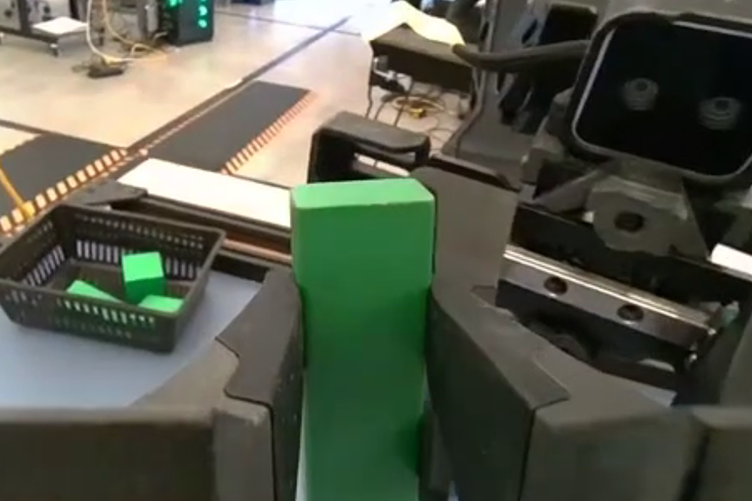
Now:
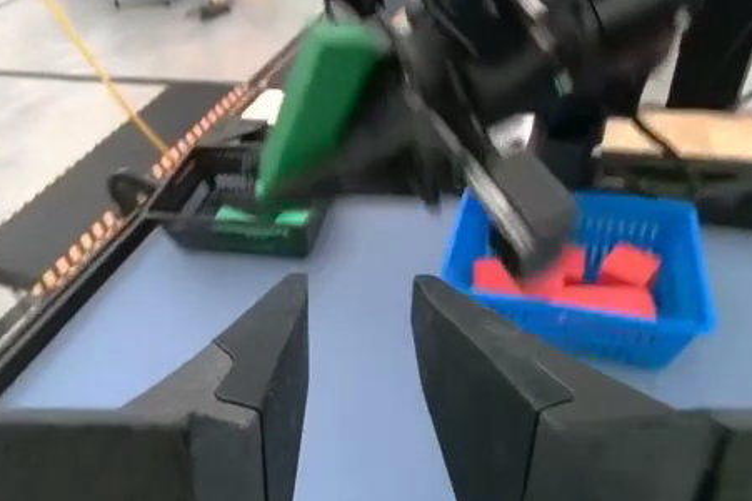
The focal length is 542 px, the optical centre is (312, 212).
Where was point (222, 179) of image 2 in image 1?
[83, 247]
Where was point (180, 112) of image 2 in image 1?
[46, 166]
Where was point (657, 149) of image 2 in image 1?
hidden
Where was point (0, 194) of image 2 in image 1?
out of view
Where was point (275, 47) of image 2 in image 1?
[162, 120]
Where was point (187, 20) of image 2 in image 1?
[74, 74]
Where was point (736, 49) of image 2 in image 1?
hidden
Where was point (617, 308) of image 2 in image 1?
hidden
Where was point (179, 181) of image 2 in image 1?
[30, 240]
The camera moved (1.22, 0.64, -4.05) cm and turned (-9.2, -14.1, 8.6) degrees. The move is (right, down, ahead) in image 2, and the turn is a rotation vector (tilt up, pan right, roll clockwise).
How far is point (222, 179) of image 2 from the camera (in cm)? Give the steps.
Same point in image 1: (83, 247)
Lens distortion: small
With the camera's turn undone = (83, 247) rotated by (9.2, 14.1, -8.6) degrees = (229, 182)
Parallax in x = 229 - 222 = 7 px, too small to triangulate
Depth ≈ 55.2 cm
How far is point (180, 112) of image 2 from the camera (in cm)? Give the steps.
Same point in image 1: (46, 166)
Lens distortion: small
With the camera's turn undone = (46, 166) rotated by (9.2, 14.1, -8.6) degrees = (183, 113)
Parallax in x = 183 - 180 = 3 px, too small to triangulate
Depth ≈ 269.3 cm
